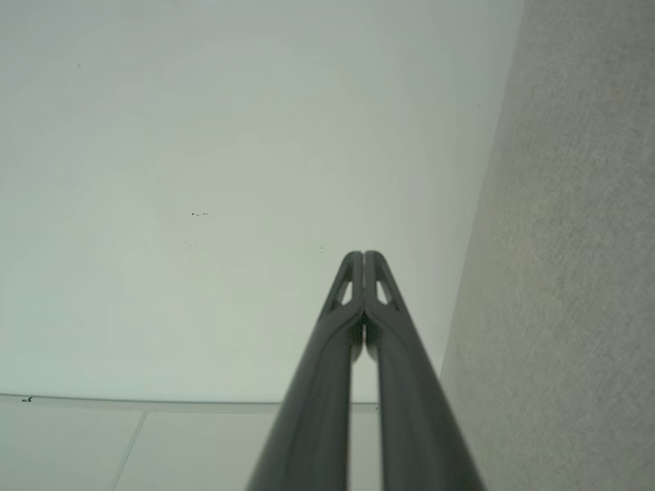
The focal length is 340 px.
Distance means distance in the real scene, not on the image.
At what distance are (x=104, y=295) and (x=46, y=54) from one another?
1.844 ft

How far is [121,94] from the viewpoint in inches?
23.35

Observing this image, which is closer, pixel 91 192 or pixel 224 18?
pixel 224 18

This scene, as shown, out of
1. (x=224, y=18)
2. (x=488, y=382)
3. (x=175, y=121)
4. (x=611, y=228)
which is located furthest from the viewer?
(x=175, y=121)

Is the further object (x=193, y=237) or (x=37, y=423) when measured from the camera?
(x=37, y=423)

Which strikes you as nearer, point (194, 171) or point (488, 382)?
point (488, 382)

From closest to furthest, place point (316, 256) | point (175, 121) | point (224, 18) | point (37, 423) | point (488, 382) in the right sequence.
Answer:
point (488, 382) < point (224, 18) < point (175, 121) < point (316, 256) < point (37, 423)

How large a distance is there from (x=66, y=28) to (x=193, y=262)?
18.77 inches

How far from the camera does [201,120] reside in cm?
60.3

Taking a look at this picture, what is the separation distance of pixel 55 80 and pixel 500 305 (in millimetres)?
780

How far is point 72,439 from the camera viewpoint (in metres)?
0.912

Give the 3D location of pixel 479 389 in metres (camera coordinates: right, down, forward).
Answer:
(0.176, 0.168, 0.371)

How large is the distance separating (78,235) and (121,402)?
2.102 ft

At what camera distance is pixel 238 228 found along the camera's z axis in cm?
72.9

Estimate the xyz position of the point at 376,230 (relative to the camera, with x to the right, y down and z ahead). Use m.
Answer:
(0.103, -0.033, 0.690)

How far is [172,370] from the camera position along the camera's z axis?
1062mm

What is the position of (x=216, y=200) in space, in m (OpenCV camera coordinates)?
(-0.224, -0.091, 0.695)

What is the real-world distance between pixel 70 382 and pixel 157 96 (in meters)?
1.052

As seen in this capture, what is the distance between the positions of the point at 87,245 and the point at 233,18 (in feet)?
1.993

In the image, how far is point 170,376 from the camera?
3.545ft

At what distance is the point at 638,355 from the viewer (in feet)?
0.481

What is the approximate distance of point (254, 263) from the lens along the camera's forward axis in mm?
781

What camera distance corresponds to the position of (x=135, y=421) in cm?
97.7
